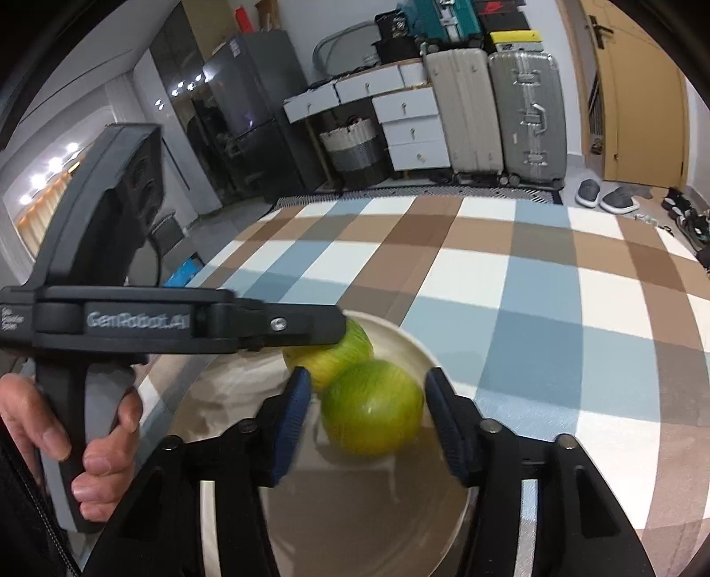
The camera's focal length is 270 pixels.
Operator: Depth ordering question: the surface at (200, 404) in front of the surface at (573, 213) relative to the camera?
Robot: yes
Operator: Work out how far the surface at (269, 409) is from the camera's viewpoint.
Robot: approximately 87 millimeters
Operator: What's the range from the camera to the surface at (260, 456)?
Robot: approximately 67 millimeters
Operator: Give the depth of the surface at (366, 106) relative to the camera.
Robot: approximately 1545 millimeters
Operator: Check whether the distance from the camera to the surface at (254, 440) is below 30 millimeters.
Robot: no
